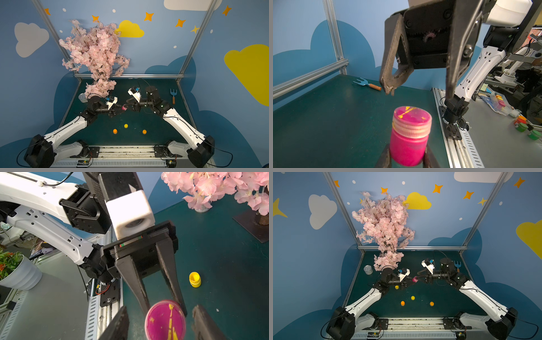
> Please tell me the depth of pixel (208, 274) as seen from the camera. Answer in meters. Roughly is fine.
It's roughly 0.40 m from the lens.
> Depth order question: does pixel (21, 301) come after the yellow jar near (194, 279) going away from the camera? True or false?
True.
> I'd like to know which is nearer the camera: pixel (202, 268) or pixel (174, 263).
Should be pixel (174, 263).
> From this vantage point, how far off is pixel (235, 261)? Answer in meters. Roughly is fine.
Depth: 0.38 m.
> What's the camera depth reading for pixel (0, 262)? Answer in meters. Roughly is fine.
Pixel (0, 262) sits about 0.68 m away.
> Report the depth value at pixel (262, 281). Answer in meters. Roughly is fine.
It's 0.32 m away.
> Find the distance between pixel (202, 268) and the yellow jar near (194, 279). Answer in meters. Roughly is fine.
About 0.06 m apart.
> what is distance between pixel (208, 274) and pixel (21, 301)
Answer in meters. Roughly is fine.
That's roughly 0.81 m.
